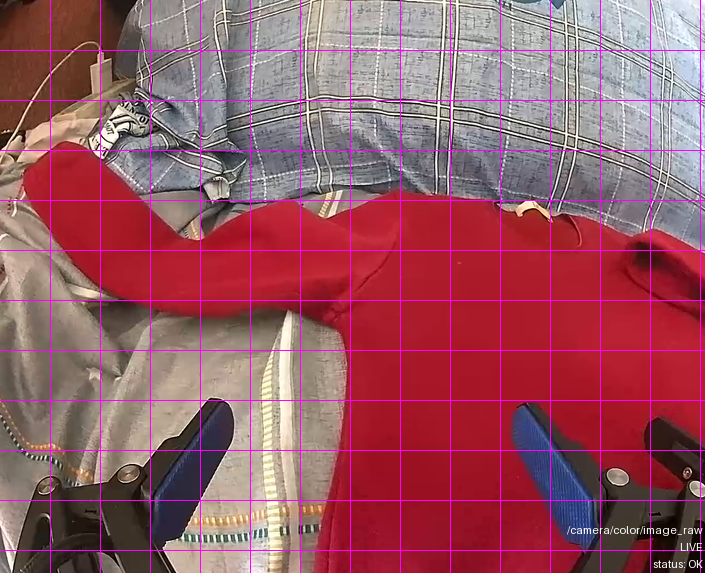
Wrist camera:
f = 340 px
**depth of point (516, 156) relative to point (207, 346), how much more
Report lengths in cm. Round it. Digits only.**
12

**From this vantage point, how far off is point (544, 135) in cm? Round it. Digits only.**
31

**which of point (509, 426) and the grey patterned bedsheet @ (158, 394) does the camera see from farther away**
grey patterned bedsheet @ (158, 394)

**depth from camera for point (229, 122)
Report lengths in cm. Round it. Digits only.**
37

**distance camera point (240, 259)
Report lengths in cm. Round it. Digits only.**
25

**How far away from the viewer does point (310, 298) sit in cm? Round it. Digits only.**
21

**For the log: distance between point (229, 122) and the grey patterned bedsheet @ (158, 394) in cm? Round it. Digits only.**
33

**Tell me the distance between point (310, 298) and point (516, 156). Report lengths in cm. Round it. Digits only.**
29

